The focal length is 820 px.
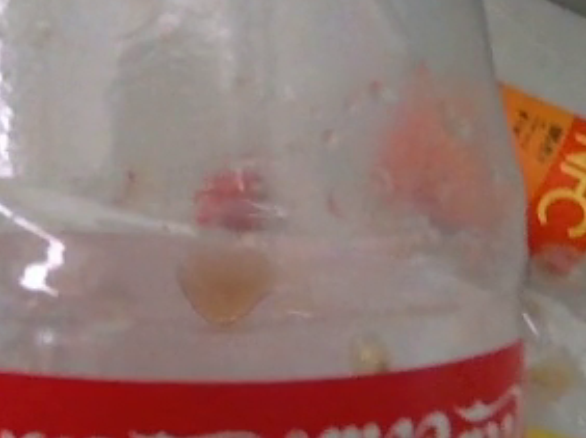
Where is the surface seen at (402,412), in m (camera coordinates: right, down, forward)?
(0.006, 0.011, 0.051)

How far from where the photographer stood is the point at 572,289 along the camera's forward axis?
0.963 feet

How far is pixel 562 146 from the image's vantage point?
30.8 centimetres

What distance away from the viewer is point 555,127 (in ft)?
1.022

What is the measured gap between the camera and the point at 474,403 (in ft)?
0.185

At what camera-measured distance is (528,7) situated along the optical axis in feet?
1.386

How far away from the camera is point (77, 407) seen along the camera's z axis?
0.146 ft

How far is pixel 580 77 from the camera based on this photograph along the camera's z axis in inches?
15.75

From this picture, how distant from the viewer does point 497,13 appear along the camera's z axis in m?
0.420

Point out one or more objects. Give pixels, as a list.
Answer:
- held bottle (158, 48)
